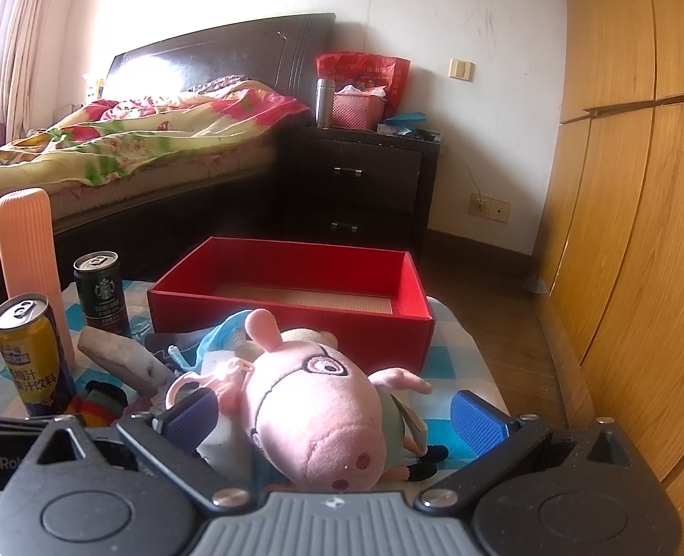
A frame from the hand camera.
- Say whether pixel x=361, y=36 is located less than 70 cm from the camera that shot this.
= No.
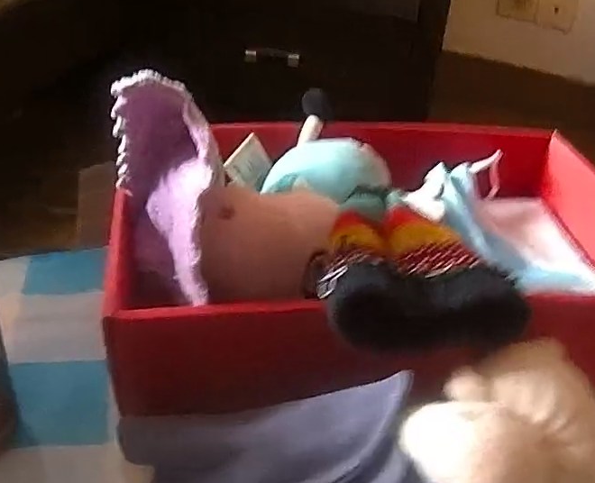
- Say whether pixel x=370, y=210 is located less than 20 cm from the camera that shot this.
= No.
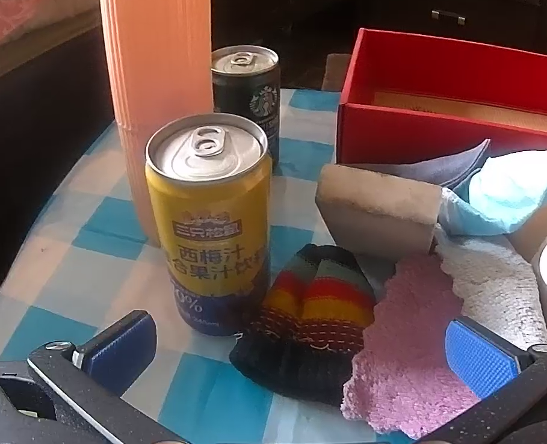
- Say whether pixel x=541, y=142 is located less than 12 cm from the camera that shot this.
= No.
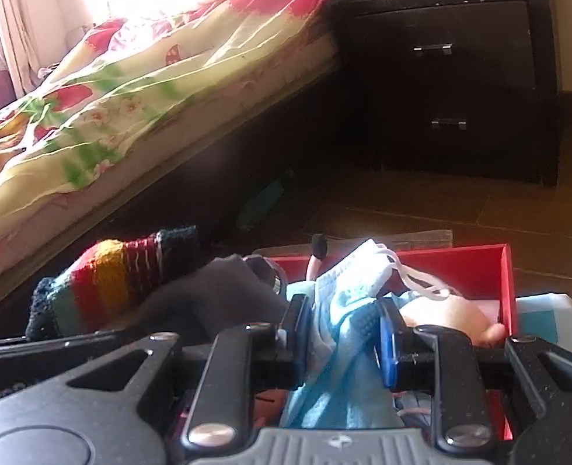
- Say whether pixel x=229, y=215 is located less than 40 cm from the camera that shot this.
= No.
